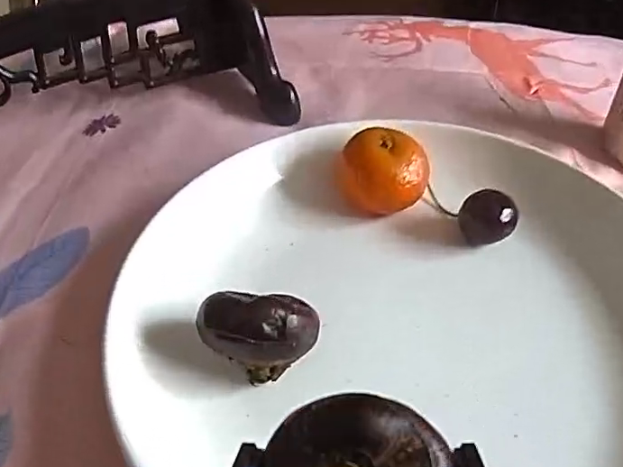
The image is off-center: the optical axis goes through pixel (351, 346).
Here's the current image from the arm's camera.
What are the camera-frame x, y, z coordinates of the cherry, in cm? The axes are x right, y up, z backward.
(6.3, 4.6, -25.5)

Hey, could you tell me where the tangerine sits relative to the gripper camera? Give me x, y, z in cm, with the axes defined as x right, y up, z backward.
(1.4, 6.8, -25.6)

